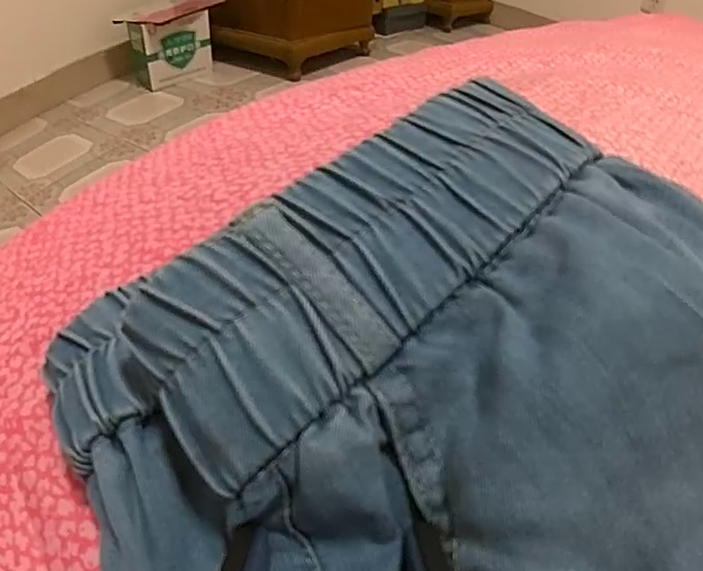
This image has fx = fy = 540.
Q: How far apart, point to point, are pixel (199, 397) and pixel (199, 328)?
(A) 5.9 inches
(B) 0.7 inches
(C) 1.4 inches
(D) 2.8 inches
A: B
Q: Depth reading at pixel (583, 301)?
(A) 2.8 inches
(B) 7.4 inches
(C) 4.5 inches
A: C
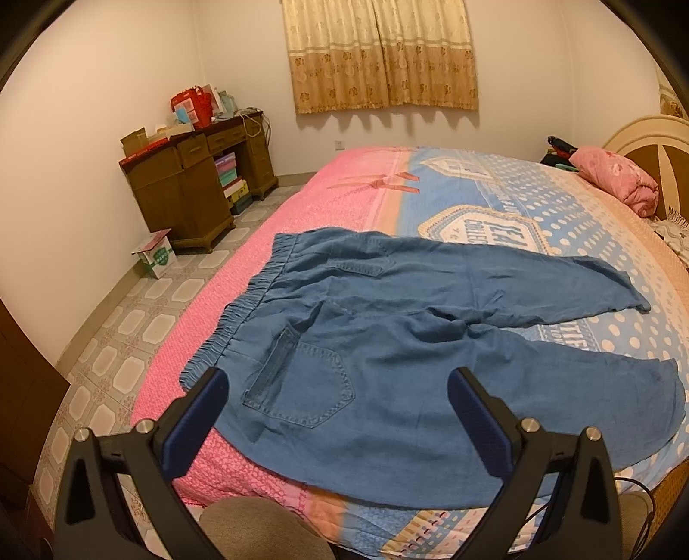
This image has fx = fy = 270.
Q: How far apart, point to point, are pixel (263, 325) and pixel (320, 452)?
(A) 14.0 inches
(B) 9.7 inches
(C) 20.1 inches
(D) 6.7 inches
A: D
Q: Depth reading at pixel (263, 325)?
(A) 12.9 inches
(B) 24.1 inches
A: A
